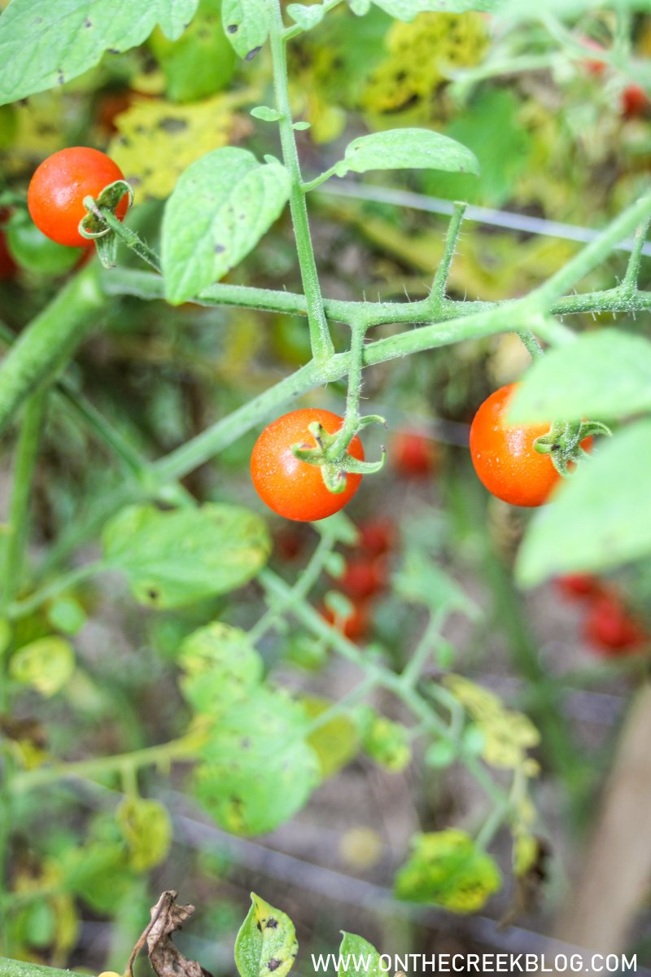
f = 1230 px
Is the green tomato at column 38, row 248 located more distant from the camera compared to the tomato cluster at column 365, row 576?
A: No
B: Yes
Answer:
A
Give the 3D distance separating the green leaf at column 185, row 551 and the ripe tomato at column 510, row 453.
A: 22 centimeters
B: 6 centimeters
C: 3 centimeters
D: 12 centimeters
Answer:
D
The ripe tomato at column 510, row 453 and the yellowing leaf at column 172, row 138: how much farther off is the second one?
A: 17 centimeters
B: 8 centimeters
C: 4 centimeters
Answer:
B
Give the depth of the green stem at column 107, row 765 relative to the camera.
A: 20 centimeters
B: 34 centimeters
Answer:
B
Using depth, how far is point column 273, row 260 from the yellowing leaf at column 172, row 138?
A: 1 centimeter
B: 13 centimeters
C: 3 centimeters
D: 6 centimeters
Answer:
B
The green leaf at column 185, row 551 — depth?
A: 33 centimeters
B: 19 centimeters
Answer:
A
